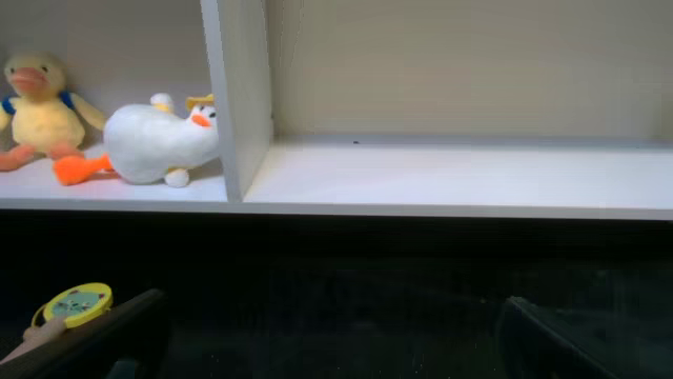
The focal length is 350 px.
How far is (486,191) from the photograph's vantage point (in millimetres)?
338

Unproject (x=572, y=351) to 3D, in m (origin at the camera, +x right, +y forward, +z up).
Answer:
(0.050, 0.071, -0.033)

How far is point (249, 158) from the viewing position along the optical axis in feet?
1.098

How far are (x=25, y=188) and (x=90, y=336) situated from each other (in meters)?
0.367

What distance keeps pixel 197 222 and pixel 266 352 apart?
182 mm

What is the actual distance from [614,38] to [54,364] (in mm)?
576

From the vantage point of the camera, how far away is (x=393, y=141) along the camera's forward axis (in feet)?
1.505

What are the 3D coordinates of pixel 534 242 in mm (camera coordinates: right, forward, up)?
(214, 366, -53)

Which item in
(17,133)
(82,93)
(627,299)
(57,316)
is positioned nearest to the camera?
(57,316)

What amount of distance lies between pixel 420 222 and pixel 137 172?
0.281 m

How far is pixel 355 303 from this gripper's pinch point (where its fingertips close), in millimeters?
225

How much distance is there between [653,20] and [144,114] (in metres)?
0.577

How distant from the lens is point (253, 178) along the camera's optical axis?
0.349 metres

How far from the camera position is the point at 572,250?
1.188ft

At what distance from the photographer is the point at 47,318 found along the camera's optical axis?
10.93 inches

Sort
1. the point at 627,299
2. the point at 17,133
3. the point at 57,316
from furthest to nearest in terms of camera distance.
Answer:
1. the point at 17,133
2. the point at 627,299
3. the point at 57,316

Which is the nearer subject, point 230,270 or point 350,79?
point 230,270

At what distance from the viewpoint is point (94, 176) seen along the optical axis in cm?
33.8

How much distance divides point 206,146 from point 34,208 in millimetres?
169

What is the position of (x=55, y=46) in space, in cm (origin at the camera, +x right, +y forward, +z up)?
(-32.4, 39.7, 16.9)

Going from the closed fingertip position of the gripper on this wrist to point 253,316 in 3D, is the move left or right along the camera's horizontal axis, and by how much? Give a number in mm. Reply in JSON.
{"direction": "left", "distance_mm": 71}

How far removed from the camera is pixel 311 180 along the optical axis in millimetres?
353

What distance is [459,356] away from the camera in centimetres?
26.7

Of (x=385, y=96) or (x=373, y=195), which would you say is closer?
(x=373, y=195)

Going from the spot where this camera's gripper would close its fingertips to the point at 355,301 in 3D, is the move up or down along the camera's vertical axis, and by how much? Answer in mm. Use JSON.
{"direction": "down", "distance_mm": 69}

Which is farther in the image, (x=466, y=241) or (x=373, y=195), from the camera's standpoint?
(x=466, y=241)

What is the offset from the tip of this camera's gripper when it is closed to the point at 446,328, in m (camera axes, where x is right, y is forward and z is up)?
(0.094, 0.190, -0.084)
